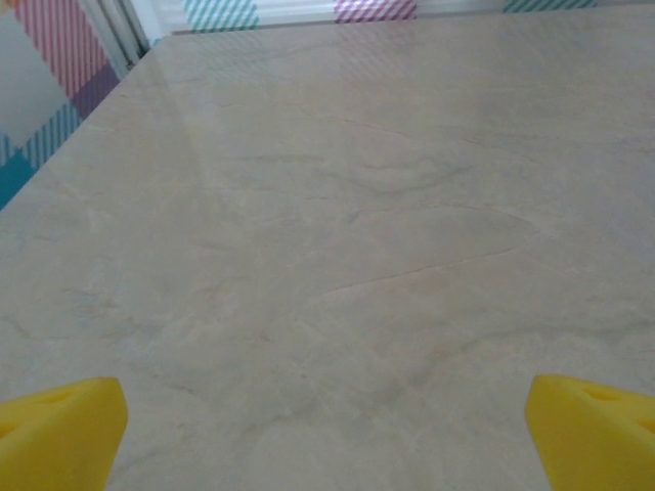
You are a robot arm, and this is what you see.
**Estimate the camera's range to the surface at (465, 154). (in cm) Roughly is fine.**
26 cm.

**Report the depth value at the surface at (510, 49). (in cm) Roughly is fine.**
35 cm.

**which is deeper the surface at (600, 88) or the surface at (455, 217)**
The surface at (600, 88).

